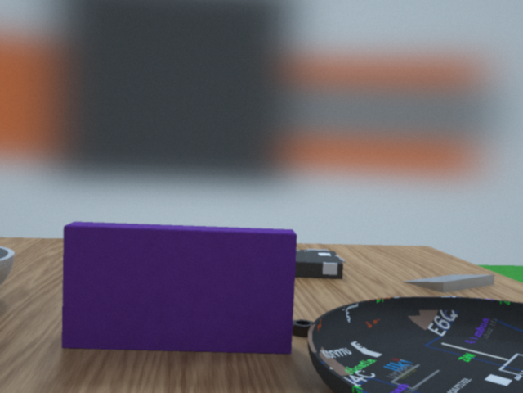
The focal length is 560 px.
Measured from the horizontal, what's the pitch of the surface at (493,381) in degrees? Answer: Around 0°.
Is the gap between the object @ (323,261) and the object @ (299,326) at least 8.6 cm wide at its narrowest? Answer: Yes.
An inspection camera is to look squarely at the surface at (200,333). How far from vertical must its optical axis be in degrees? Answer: Around 90°.
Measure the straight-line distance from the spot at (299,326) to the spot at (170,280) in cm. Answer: Around 10.6 cm.
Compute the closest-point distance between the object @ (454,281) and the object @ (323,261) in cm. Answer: Around 6.5 cm.
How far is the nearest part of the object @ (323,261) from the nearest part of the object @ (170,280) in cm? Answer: Around 21.6 cm.
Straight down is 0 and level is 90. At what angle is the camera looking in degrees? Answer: Around 86°.
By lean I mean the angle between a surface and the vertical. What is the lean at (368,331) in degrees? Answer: Around 60°.
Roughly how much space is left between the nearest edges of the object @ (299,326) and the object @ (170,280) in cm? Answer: Around 1.7 cm.
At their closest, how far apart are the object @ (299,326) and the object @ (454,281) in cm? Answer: Around 20.5 cm.
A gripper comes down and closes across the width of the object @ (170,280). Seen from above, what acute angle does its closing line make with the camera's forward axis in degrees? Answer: Around 3°.
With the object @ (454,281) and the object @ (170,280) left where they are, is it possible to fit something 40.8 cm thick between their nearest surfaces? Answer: No.
